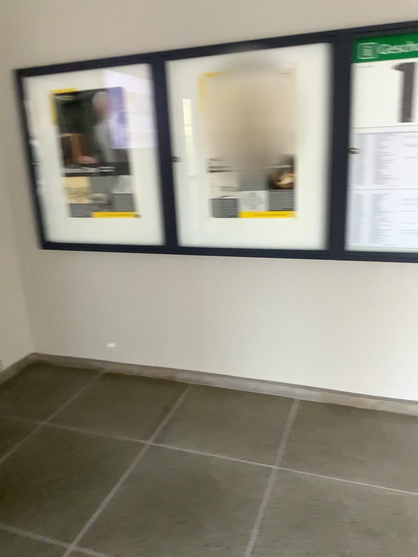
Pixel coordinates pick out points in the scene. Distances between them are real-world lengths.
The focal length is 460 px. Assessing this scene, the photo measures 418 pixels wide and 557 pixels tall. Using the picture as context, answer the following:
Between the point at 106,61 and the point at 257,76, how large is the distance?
93 cm

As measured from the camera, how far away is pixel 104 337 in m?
3.27

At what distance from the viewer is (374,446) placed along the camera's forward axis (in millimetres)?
2342

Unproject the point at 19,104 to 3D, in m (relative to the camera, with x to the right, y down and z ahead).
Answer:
(-1.21, -1.08, 2.98)

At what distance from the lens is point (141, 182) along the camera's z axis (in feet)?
9.34

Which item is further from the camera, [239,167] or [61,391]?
[61,391]

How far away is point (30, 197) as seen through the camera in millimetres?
3148

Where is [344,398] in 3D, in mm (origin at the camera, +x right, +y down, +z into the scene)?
(797, 738, 2725)

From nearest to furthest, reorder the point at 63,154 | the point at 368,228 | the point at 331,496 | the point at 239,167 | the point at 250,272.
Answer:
1. the point at 331,496
2. the point at 368,228
3. the point at 239,167
4. the point at 250,272
5. the point at 63,154

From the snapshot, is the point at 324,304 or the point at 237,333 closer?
the point at 324,304

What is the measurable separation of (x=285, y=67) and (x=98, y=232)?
1.55 m

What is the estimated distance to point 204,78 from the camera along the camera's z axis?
8.25 feet

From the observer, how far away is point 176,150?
2.67 m

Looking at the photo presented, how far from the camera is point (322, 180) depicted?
2.48 metres

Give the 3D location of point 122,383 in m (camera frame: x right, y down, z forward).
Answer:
(-0.57, 0.73, 3.08)

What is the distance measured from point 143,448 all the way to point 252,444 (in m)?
0.56

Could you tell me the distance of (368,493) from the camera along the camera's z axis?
203 centimetres

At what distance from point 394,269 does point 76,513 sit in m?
1.94

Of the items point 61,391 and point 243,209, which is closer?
point 243,209

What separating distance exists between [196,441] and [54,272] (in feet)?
5.30

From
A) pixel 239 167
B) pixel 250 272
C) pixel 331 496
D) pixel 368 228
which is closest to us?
pixel 331 496

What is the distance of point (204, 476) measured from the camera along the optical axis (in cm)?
219

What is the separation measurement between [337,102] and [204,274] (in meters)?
1.23
